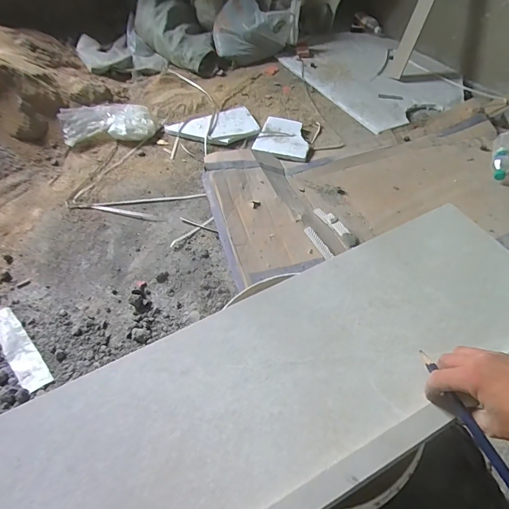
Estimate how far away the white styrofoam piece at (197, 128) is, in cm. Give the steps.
Opposite edges: (165, 132), (248, 110)
Real size ~ 32.3 cm
Size in the image = sqrt((248 - 165)**2 + (132 - 110)**2) = 86 px
Focal length ~ 350 px
Distance = focal length * real size / size in the image = 350 * 32.3 / 86 = 131.5 cm
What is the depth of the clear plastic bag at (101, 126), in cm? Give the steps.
Opposite edges: (61, 128), (156, 119)
Real size ~ 34.1 cm
Size in the image = sqrt((156 - 61)**2 + (128 - 119)**2) = 95 px
Distance = focal length * real size / size in the image = 350 * 34.1 / 95 = 125.6 cm
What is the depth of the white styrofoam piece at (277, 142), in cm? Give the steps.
Opposite edges: (257, 136), (309, 150)
Real size ~ 19.7 cm
Size in the image = sqrt((309 - 257)**2 + (150 - 136)**2) = 54 px
Distance = focal length * real size / size in the image = 350 * 19.7 / 54 = 127.7 cm
